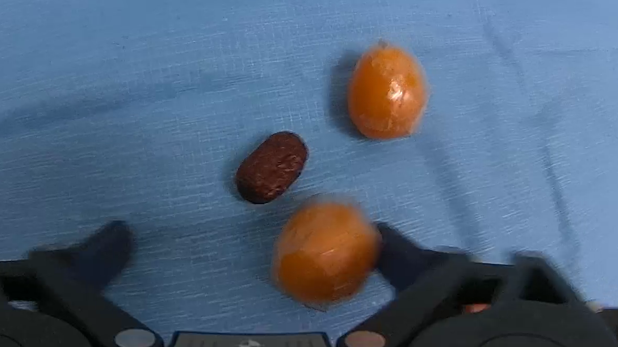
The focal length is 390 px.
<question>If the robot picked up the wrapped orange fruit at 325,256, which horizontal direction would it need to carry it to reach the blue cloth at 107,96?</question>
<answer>Left</answer>
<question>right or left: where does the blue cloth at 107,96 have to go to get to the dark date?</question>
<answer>Right</answer>
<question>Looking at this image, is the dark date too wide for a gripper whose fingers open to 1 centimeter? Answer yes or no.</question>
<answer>Yes</answer>
